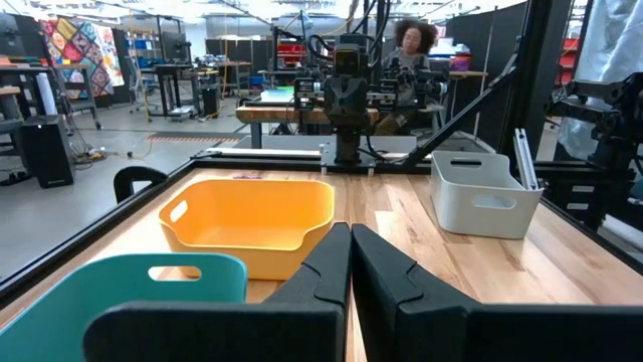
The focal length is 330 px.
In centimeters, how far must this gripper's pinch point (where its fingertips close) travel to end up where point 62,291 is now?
26.2

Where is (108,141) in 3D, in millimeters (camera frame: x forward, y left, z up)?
(4153, 2777, 544)

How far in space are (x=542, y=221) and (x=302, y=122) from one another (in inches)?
53.35

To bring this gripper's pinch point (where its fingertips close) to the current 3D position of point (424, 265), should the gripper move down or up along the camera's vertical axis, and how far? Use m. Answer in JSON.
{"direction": "down", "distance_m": 0.087}

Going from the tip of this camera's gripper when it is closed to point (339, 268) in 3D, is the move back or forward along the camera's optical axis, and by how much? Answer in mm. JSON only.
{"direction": "back", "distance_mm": 38}

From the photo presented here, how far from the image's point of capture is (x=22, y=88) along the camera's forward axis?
11.066ft

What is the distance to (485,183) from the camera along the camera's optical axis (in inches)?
24.23

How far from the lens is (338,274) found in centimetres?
6.9

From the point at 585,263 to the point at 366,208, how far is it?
1.041ft

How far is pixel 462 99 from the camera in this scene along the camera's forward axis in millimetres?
3911

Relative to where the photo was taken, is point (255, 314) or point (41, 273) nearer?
point (255, 314)

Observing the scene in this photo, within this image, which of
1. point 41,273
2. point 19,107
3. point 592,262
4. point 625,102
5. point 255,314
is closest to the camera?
point 255,314

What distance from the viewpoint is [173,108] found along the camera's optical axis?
5585mm

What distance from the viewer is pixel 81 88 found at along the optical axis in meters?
4.763

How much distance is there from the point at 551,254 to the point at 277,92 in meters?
2.016

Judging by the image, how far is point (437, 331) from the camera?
1.76 inches

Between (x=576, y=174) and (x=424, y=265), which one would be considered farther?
(x=576, y=174)

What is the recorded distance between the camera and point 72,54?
173.73 inches

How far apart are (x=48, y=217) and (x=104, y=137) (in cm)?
233.6

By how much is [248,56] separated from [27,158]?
311.9 centimetres

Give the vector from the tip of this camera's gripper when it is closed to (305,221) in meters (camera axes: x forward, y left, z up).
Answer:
(0.370, 0.036, -0.037)

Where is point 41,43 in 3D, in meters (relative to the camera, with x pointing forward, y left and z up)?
(3.619, 3.169, 1.571)

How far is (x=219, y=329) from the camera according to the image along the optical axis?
0.112 feet

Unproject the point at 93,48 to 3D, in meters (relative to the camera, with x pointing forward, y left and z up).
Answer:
(4.597, 3.283, 1.926)

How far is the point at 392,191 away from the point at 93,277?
513 millimetres

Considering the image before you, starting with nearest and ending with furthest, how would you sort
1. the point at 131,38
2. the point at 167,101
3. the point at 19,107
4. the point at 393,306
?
1. the point at 393,306
2. the point at 19,107
3. the point at 131,38
4. the point at 167,101

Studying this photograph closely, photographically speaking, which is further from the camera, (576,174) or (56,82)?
(56,82)
